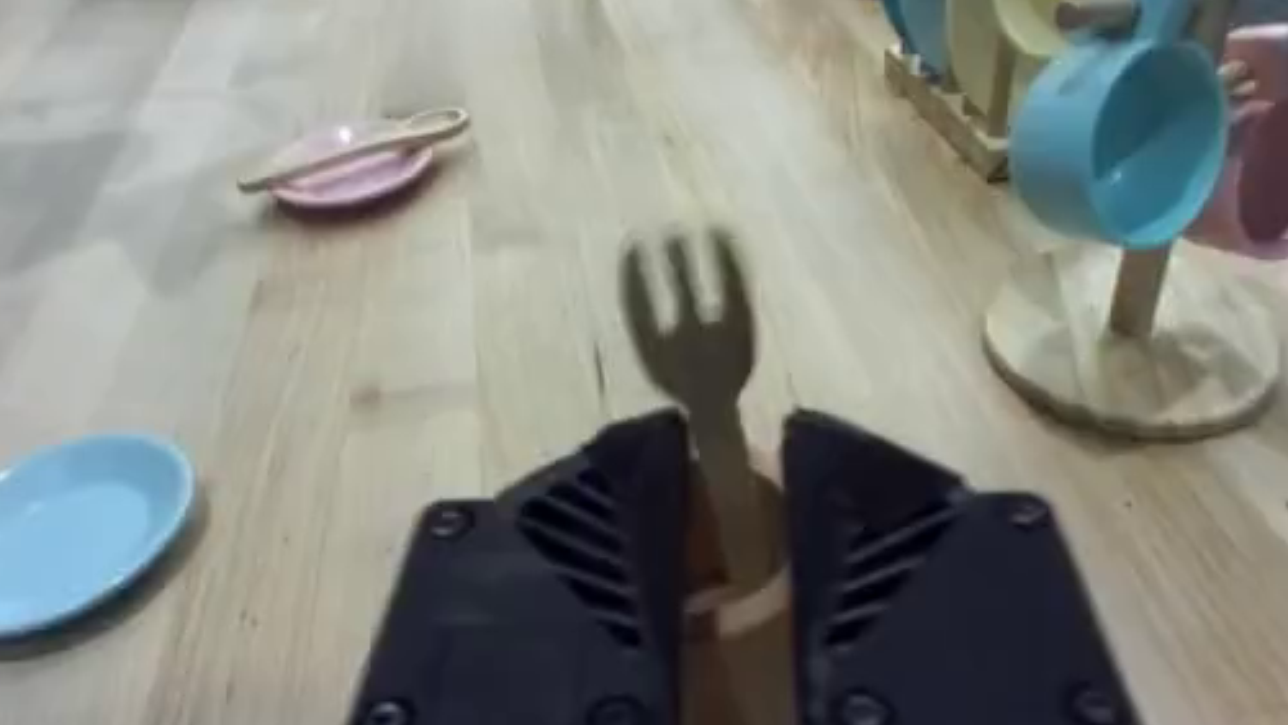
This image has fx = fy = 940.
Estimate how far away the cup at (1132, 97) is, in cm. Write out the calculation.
Physical size ≈ 5.5 cm
Endpoints: (1036, 78), (1227, 116)
Apparent size = sqrt((1227 - 1036)^2 + (116 - 78)^2) = 195 px
Depth = focal length * physical size / apparent size = 940 * 5.5 / 195 = 26.5 cm
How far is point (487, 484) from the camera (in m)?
0.305
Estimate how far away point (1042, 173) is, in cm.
25.6
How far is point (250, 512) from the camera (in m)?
0.303
